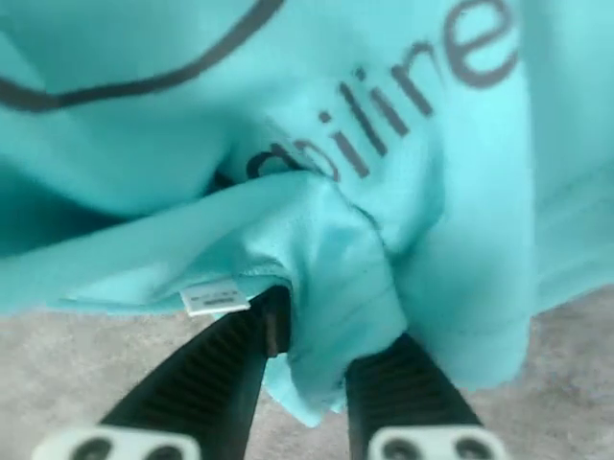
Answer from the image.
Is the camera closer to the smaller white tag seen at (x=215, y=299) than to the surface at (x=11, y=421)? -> yes
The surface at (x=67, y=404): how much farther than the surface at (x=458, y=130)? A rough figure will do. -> That's about 77 mm.
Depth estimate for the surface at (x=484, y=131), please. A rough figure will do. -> Depth: 88 mm.
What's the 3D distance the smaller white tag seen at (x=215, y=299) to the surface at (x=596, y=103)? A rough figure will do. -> Somewhere around 96 mm.
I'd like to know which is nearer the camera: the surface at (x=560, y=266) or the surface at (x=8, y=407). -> That would be the surface at (x=560, y=266).
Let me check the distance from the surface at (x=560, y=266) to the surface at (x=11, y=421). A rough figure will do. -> I get 212 mm.
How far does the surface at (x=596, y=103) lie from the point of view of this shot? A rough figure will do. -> 90 mm from the camera.
